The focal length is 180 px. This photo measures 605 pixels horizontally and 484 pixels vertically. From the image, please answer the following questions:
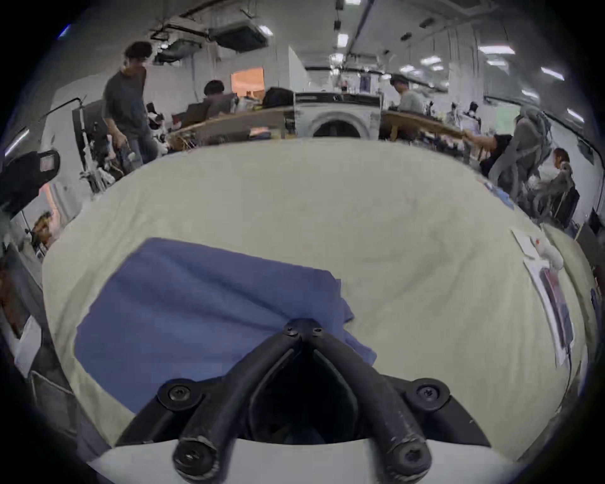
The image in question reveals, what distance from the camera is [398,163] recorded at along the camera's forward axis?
46.4cm

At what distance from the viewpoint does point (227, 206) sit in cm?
27.6

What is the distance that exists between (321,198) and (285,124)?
1.181 meters

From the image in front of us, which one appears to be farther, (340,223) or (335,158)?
(335,158)

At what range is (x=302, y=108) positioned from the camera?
976mm

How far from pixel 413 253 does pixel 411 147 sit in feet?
2.992

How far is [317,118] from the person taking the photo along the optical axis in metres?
1.016

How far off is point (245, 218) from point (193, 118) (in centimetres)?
141.5

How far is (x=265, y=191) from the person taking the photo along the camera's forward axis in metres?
0.308

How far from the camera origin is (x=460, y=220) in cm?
23.0

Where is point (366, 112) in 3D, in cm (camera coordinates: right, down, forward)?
(42.7, -85.8, 93.9)

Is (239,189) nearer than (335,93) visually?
Yes

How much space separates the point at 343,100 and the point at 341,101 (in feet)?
0.055

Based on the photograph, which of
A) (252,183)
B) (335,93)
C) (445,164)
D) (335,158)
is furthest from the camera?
(335,93)

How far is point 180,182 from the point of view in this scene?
0.415 m

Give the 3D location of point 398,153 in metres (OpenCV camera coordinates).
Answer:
(0.376, -0.348, 0.585)

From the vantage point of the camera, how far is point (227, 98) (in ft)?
3.675

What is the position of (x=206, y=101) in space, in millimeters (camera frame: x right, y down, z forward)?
(-799, -1173, 1046)

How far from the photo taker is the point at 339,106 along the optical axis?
3.073 feet

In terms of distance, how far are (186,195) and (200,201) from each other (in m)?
0.070

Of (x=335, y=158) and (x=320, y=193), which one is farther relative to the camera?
(x=335, y=158)

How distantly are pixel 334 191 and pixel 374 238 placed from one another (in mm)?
130

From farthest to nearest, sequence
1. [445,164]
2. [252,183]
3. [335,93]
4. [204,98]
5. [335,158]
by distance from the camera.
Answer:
[204,98], [335,93], [445,164], [335,158], [252,183]
